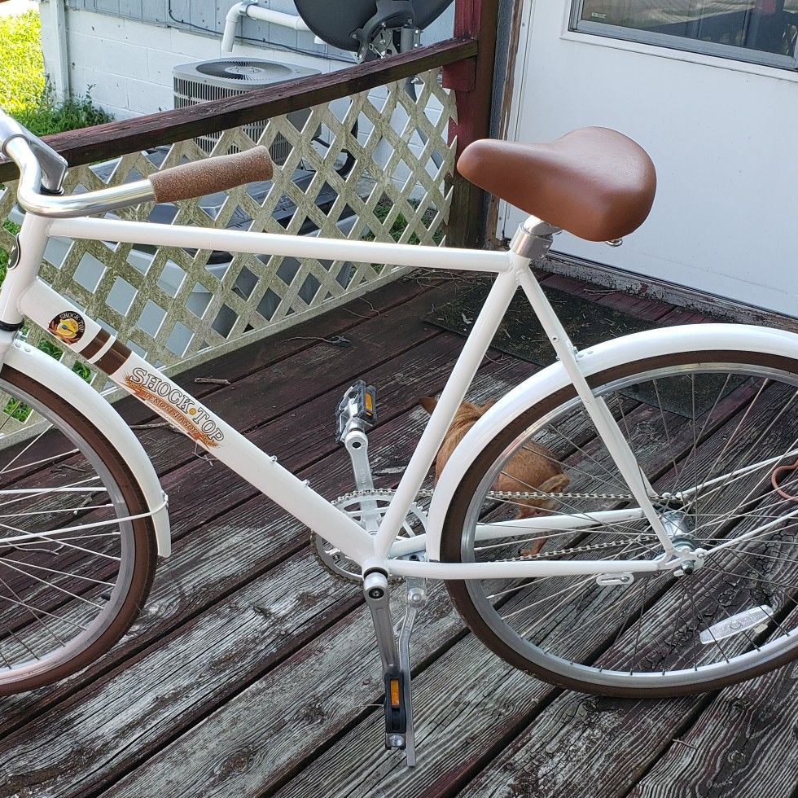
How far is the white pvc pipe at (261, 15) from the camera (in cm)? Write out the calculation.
Endpoints: (220, 51), (306, 24)
Actual span ≈ 34.1 cm
Span in the image = sqrt((306 - 220)^2 + (51 - 24)^2) = 90 px
Focal length ≈ 1170 px
Depth = focal length * actual span / span in the image = 1170 * 34.1 / 90 = 443.3 cm
